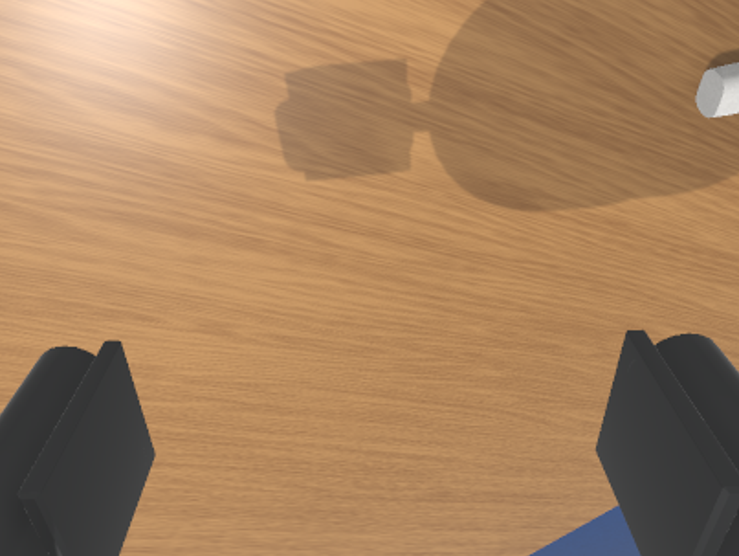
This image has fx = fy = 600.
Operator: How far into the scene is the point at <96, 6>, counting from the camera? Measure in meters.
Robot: 0.140 m
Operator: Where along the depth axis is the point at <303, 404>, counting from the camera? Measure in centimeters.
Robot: 29.6 cm
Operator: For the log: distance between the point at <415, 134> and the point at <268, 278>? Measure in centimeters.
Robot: 7.7 cm
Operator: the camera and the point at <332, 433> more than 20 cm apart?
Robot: Yes
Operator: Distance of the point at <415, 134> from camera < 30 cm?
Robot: Yes
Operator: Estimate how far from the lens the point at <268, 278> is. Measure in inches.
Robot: 8.8 in
